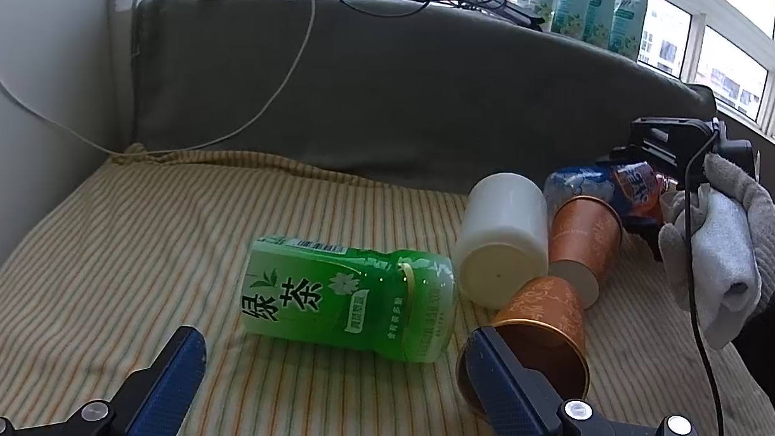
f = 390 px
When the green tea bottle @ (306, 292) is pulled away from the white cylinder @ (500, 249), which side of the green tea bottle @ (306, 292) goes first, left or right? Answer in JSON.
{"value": "left"}

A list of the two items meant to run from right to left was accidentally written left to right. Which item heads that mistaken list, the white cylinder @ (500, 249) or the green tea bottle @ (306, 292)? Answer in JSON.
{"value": "the green tea bottle"}

